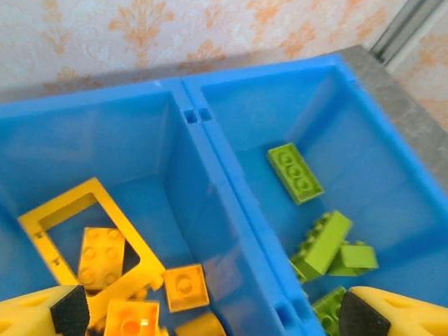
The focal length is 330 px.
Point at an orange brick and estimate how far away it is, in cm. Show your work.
Position in the image: (186, 293)
Edge pixels: (181, 267), (189, 308)
Size in pixels = √((189 - 181)² + (308 - 267)²) = 42 px
Real size ≈ 3.3 cm
Distance from the camera = focal length · real size / size in pixels = 330 · 3.3 / 42 = 25.9 cm
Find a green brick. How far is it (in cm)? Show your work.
Position in the image: (285, 157)
Edge pixels: (278, 147), (310, 198)
Size in pixels = √((310 - 278)² + (198 - 147)²) = 60 px
Real size ≈ 6.4 cm
Distance from the camera = focal length · real size / size in pixels = 330 · 6.4 / 60 = 35.2 cm
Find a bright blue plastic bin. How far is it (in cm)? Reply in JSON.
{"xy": [309, 103], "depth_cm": 31.7}
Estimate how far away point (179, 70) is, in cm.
35.7
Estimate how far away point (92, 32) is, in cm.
26.9
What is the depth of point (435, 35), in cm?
48.0
